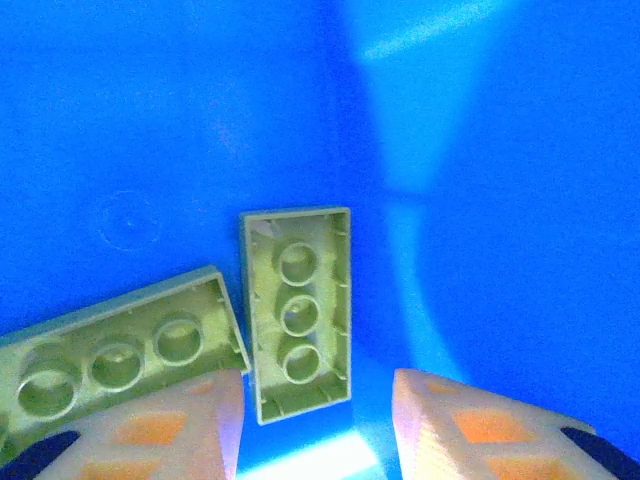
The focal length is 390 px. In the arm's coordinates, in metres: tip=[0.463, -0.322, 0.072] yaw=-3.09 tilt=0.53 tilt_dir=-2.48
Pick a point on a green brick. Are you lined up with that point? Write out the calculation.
Green brick: pixel (297, 313)
Spot straight below the gripper: (274, 343)
Gap right in the picture ≈ 0.007 m
Gap up in the picture ≈ 0.009 m
Picture right, in the arm's axes = (cos(yaw), sin(yaw)) = (cos(-3.09), sin(-3.09)) = (-0.999, -0.052)
Picture up, in the arm's axes = (-sin(yaw), cos(yaw)) = (0.052, -0.999)
Move = gap right × picture right + gap up × picture up = 0.007 × (-0.999, -0.052) + 0.009 × (0.052, -0.999) = (-0.007, -0.009) m
Target = tip + move = (0.463, -0.322) + (-0.007, -0.009) = (0.456, -0.331) m
Distance to move = √((-0.007)² + (-0.009)²) = 0.011 m
Lined up (within 0.02 m)? 0.011 < 0.02, so yes
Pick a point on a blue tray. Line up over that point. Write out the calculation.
Blue tray: pixel (480, 150)
Spot straight below the gripper: (274, 343)
Gap right in the picture ≈ 0.024 m
Gap up in the picture ≈ 0.055 m
Picture right, in the arm's axes = (cos(yaw), sin(yaw)) = (cos(-3.09), sin(-3.09)) = (-0.999, -0.052)
Picture up, in the arm's axes = (-sin(yaw), cos(yaw)) = (0.052, -0.999)
Move = gap right × picture right + gap up × picture up = 0.024 × (-0.999, -0.052) + 0.055 × (0.052, -0.999) = (-0.021, -0.056) m
Target = tip + move = (0.463, -0.322) + (-0.021, -0.056) = (0.442, -0.378) m
Distance to move = √((-0.021)² + (-0.056)²) = 0.060 m
Lined up before the move (within 0.02 m)? 0.060 ≥ 0.02, so no
